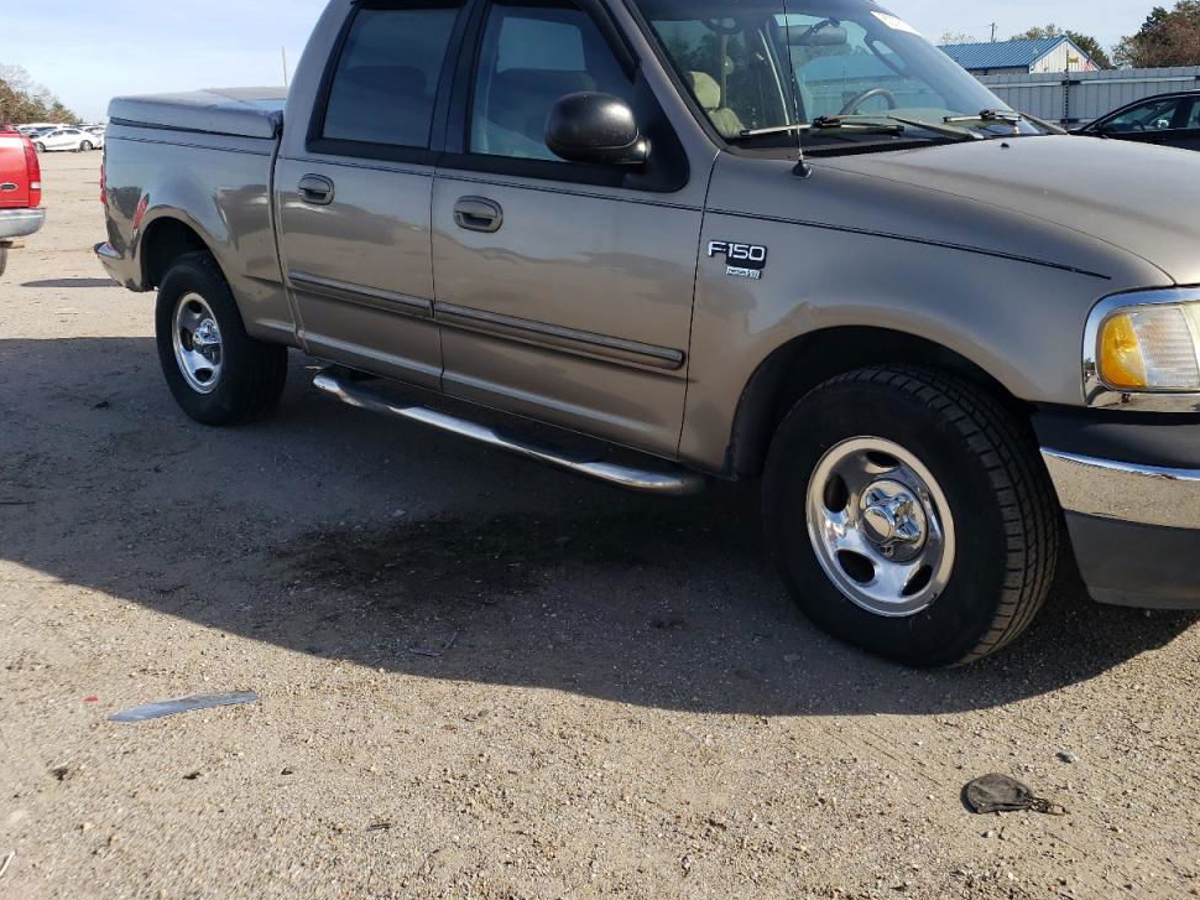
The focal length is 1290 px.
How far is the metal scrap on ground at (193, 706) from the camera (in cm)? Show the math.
Edge pixels: (108, 718), (257, 693)
True size ≈ 39.8 cm
Apparent size = √((257 - 108)² + (718 - 693)²) = 151 px
Distance from the camera = focal length · true size / apparent size = 1290 · 39.8 / 151 = 340.0 cm
